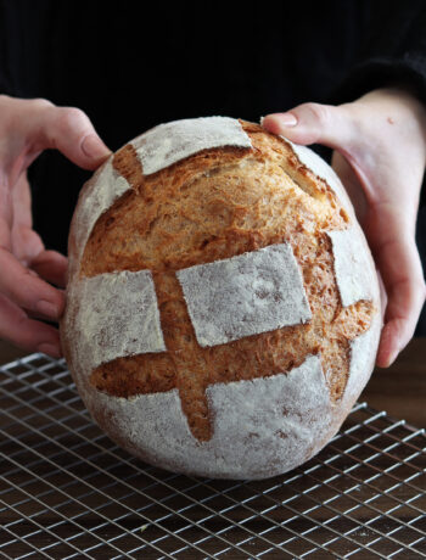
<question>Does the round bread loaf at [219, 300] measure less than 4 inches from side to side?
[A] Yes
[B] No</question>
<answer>B</answer>
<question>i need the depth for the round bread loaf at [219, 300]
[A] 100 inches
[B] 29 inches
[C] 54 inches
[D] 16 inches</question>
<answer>B</answer>
